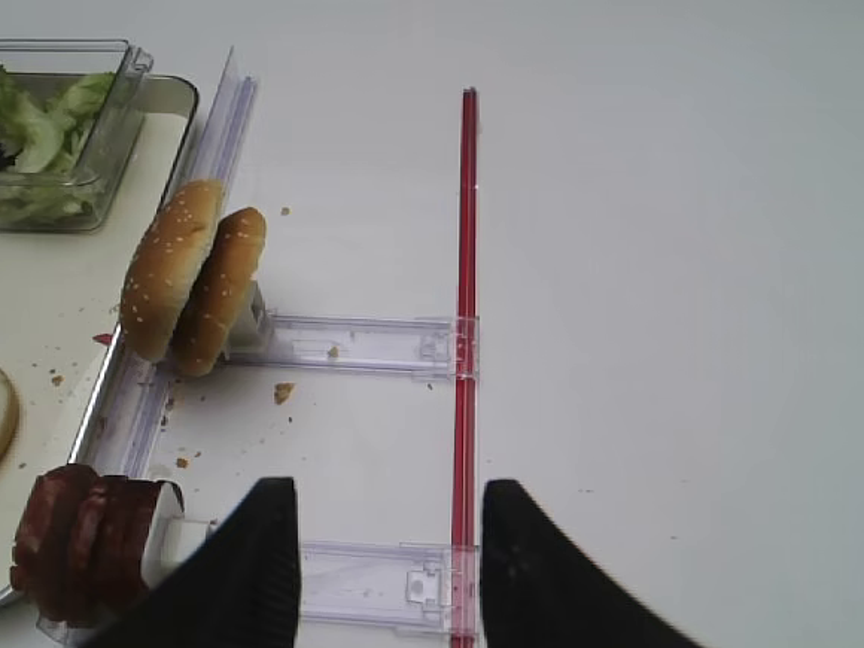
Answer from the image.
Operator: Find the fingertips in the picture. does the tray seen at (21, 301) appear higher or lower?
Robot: higher
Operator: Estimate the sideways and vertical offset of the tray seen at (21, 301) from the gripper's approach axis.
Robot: 21.3 cm left, 6.4 cm down
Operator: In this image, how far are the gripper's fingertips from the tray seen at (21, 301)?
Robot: 37.8 cm
